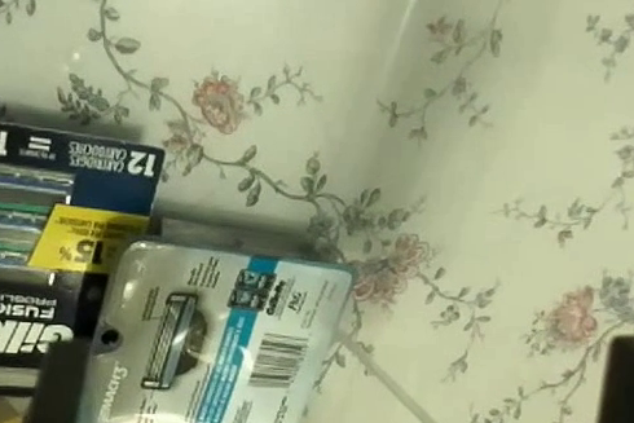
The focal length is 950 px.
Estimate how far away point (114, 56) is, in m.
0.379
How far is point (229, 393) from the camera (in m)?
0.427
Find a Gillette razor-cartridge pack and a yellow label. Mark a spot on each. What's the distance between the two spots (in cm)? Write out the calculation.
Gillette razor-cartridge pack: at (218, 317), depth ≈ 40.7 cm
Yellow label: at (86, 236), depth ≈ 39.0 cm
Gap across the image ≈ 6.5 cm
Depth gap = 40.7 − 39.0 = 1.7 cm
Straight-line distance = √(gap across the image² + depth gap²) = √(6.5² + 1.7²) = 6.7 cm
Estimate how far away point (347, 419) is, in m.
0.494
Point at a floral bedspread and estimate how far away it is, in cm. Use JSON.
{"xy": [419, 91], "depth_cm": 41.5}
